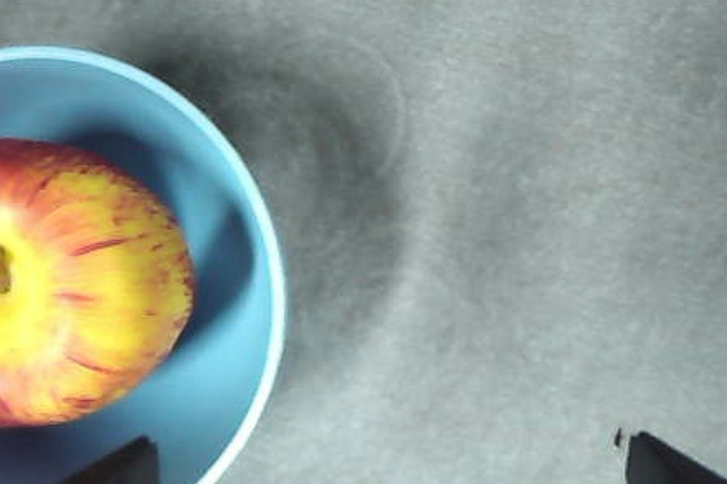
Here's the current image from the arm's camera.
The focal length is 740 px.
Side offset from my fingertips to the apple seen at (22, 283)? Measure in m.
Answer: 0.085 m to the left
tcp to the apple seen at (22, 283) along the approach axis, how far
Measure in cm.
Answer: roughly 5.5 cm
